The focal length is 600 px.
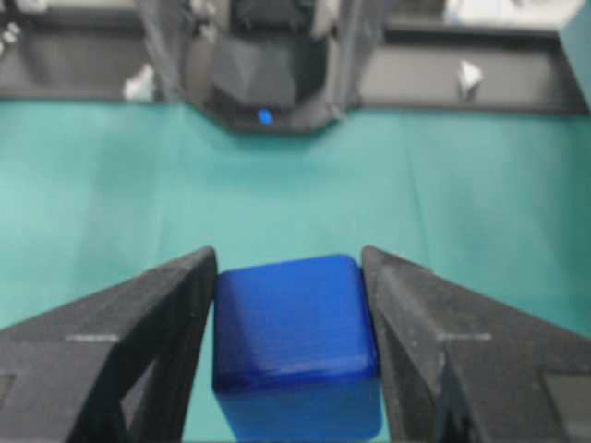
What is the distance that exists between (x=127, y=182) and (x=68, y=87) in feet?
0.460

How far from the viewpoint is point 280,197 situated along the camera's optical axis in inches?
21.81

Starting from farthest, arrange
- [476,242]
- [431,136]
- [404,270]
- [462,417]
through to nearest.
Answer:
[431,136], [476,242], [404,270], [462,417]

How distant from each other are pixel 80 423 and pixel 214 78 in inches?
22.15

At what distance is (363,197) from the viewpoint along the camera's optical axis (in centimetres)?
56.3

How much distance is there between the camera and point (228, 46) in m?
0.569

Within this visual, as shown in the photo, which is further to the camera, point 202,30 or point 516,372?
point 202,30

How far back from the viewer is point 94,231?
514 millimetres

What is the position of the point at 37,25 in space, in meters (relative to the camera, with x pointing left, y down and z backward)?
(0.284, -0.231, -0.673)

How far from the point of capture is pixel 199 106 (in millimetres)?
595

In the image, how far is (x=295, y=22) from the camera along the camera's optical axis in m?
0.562

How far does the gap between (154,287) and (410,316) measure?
0.154 feet

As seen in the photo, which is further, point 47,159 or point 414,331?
point 47,159

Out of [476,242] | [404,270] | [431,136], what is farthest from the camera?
[431,136]

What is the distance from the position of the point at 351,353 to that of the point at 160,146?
1.592 feet

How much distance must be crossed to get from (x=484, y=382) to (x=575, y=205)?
0.561m

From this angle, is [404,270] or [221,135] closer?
[404,270]

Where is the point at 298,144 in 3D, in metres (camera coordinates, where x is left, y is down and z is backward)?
(-0.008, -0.086, -0.596)

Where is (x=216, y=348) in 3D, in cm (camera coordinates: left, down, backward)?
(1.7, 2.6, -13.3)

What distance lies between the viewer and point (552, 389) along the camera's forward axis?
3.07 inches

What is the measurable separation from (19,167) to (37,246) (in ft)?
0.307

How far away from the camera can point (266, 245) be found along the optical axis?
0.521 meters

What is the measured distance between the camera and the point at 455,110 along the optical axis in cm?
63.5
